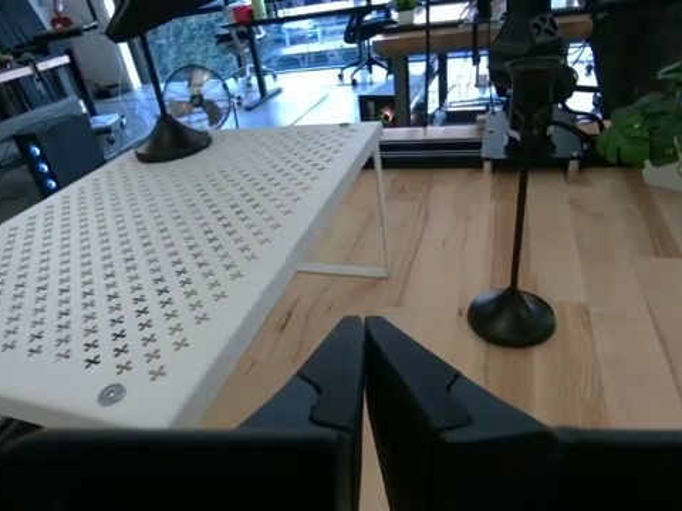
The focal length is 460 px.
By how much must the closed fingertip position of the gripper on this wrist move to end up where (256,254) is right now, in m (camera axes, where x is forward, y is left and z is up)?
(0.130, 0.050, 0.020)

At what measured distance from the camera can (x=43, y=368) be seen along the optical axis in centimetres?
18.1

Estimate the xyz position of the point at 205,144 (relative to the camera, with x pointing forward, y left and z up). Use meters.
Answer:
(0.409, 0.122, 0.100)

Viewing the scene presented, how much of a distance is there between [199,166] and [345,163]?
0.411 ft

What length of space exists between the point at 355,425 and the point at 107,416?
0.129 meters

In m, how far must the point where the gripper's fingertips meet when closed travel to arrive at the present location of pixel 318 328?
0.324

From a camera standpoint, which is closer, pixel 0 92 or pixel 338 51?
pixel 0 92

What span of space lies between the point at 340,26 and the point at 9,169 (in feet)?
10.588

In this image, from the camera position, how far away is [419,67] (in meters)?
2.156

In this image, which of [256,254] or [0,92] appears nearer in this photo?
[256,254]

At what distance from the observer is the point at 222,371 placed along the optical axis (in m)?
0.179

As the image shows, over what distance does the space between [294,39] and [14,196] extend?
2962 mm

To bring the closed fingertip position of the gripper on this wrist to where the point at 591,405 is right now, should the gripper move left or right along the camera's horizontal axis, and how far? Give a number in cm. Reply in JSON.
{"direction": "right", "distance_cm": 16.9}

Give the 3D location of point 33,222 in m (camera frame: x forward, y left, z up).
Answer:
(0.319, 0.221, 0.024)

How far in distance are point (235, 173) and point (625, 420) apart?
0.323 metres

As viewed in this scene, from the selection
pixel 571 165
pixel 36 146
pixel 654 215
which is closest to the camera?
pixel 654 215

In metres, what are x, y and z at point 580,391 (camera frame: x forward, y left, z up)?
(0.335, -0.172, -0.098)

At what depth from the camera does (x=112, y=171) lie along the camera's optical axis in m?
0.394

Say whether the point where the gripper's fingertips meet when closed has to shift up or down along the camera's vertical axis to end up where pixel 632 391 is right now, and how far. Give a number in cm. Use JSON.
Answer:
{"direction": "down", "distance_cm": 7.6}

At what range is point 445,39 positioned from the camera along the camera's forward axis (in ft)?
5.589

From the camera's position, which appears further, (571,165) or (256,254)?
(571,165)

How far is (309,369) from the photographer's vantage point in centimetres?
7.6

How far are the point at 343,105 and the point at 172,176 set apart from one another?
370.5 cm

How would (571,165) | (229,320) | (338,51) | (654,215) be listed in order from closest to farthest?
(229,320) < (654,215) < (571,165) < (338,51)

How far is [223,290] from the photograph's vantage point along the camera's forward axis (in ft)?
0.702

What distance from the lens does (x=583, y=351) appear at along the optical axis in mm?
367

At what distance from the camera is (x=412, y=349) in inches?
3.38
